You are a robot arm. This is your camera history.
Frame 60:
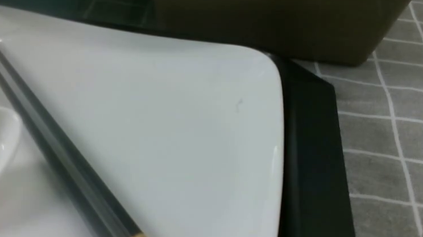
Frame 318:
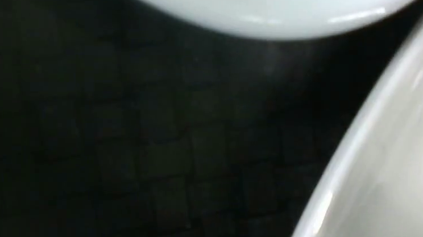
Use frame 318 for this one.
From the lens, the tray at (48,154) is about 10.9 cm away.
